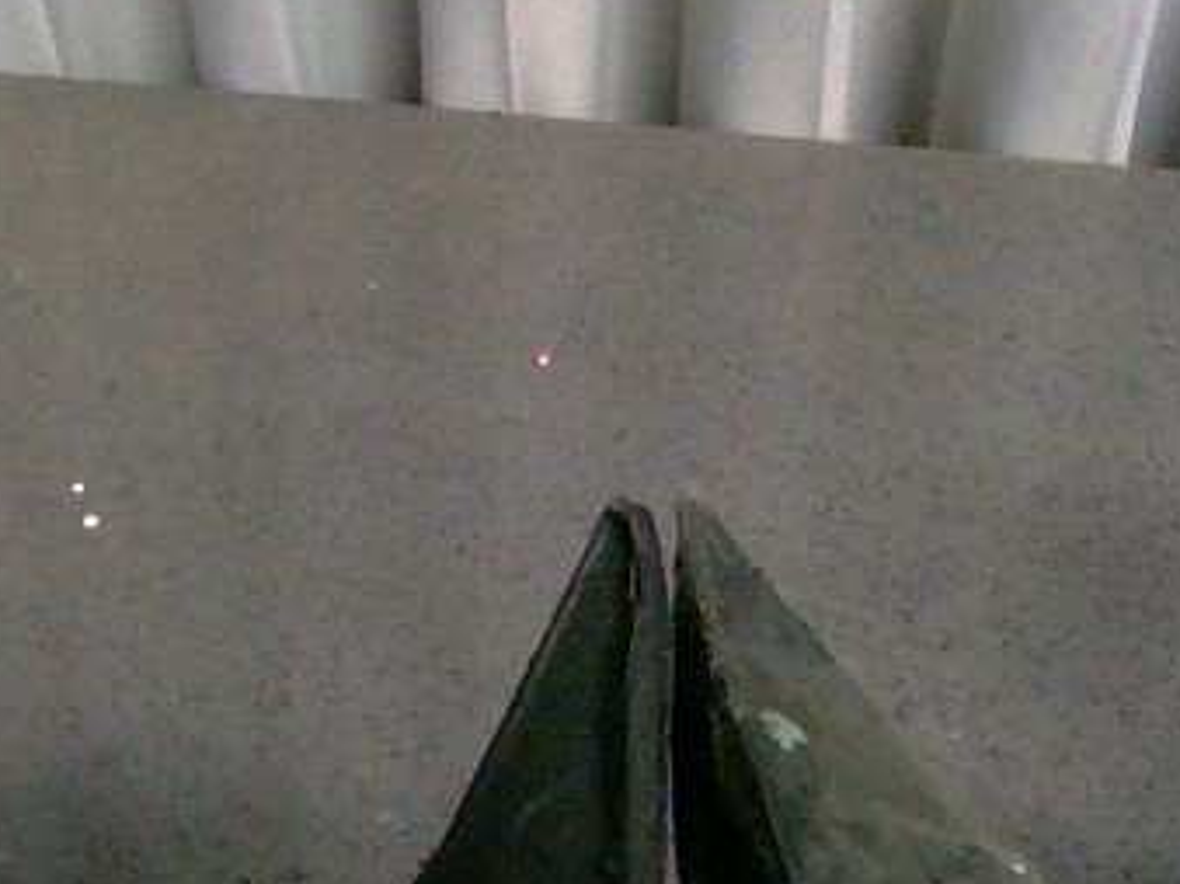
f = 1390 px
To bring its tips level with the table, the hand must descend 24.3 centimetres.
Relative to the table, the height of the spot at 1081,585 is 0.0 centimetres.
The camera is 31.3 centimetres above the table.
